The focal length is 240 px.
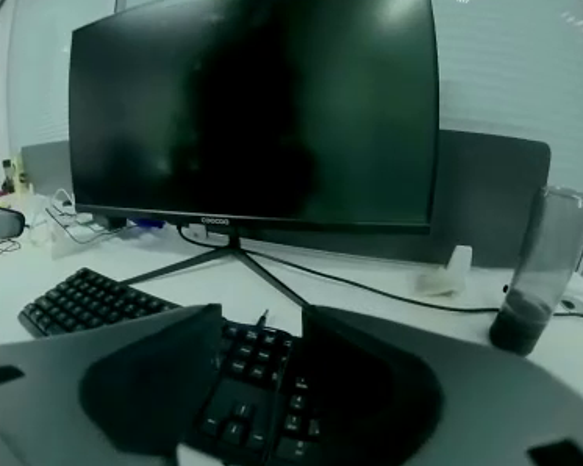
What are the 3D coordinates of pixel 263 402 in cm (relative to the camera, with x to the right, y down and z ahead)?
(-2.0, 15.3, 19.6)

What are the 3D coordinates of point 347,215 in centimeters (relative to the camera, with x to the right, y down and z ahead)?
(7.6, -2.3, 32.0)

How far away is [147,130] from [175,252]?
25.2 cm

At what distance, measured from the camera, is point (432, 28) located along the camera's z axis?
0.227m

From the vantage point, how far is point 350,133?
11.17 inches

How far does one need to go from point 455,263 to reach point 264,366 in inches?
14.64

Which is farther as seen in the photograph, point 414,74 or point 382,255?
point 382,255

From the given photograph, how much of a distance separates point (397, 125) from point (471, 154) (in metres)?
0.161

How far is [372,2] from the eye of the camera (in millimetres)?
217

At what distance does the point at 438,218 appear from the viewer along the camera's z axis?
38.6 cm

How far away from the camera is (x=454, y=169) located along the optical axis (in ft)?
1.135

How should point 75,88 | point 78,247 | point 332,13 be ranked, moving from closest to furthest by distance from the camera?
1. point 332,13
2. point 75,88
3. point 78,247

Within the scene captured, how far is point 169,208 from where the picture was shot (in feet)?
1.089

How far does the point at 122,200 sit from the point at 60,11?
100.3cm

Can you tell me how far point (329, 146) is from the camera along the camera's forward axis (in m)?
0.290

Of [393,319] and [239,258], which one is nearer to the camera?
[393,319]

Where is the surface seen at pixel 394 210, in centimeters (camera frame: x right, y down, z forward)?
(14.1, -2.7, 31.6)

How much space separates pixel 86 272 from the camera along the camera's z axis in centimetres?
28.9

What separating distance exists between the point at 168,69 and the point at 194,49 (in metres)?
0.050

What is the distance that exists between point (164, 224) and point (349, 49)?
0.553 meters

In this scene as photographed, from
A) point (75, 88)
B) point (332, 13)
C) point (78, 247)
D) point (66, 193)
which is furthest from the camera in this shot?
point (66, 193)

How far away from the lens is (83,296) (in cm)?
25.3
